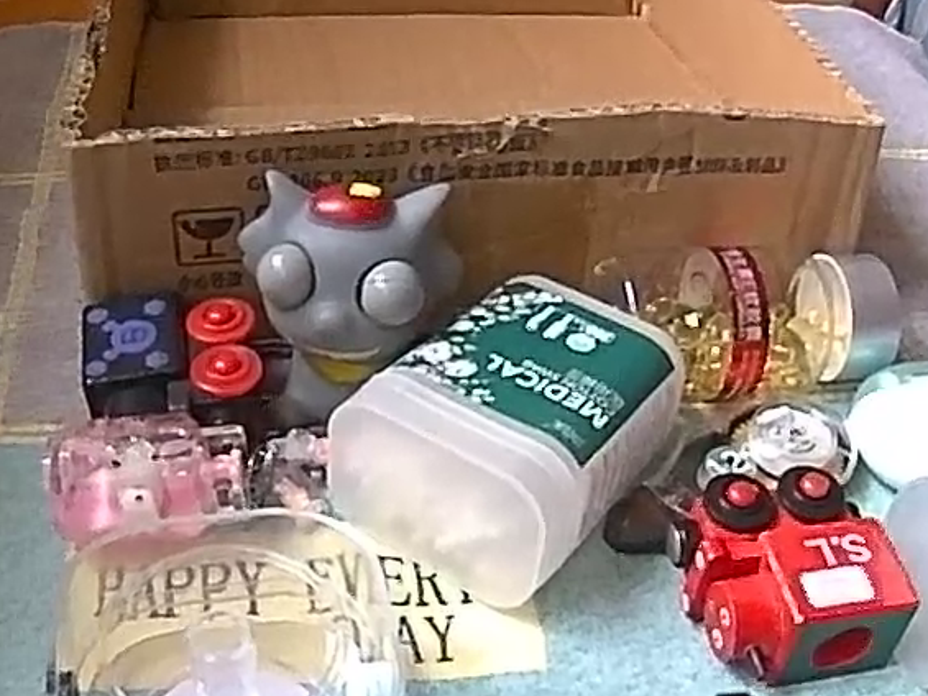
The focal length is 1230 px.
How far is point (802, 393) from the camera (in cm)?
35.2
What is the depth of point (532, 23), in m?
0.55
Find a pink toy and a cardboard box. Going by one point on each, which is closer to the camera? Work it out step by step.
Pink toy: at (140, 470), depth ≈ 31.0 cm
Cardboard box: at (358, 54), depth ≈ 51.8 cm
Compare the depths: 31.0 < 51.8
Closer to the camera: pink toy
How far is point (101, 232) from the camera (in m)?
0.35
